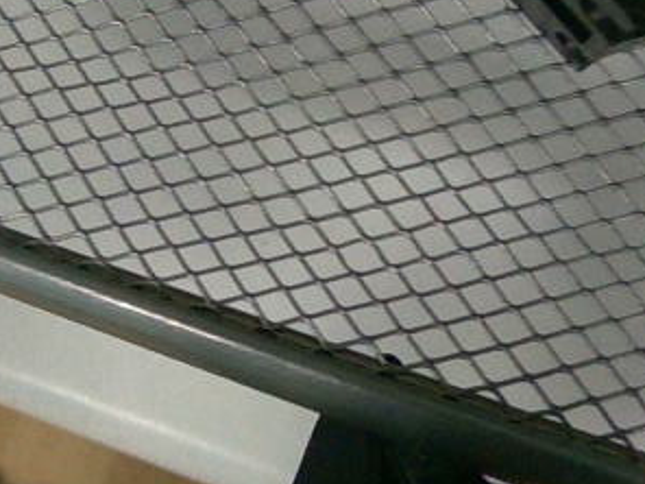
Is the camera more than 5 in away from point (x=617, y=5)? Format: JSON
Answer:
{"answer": false}
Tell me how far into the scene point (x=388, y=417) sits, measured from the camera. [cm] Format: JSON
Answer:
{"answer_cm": 9}
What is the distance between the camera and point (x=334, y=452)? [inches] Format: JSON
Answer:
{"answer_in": 3}
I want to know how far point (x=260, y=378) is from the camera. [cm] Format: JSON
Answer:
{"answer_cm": 9}
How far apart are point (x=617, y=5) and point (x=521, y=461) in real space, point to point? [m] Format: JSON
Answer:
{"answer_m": 0.04}
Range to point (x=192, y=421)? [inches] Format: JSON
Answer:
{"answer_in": 7}
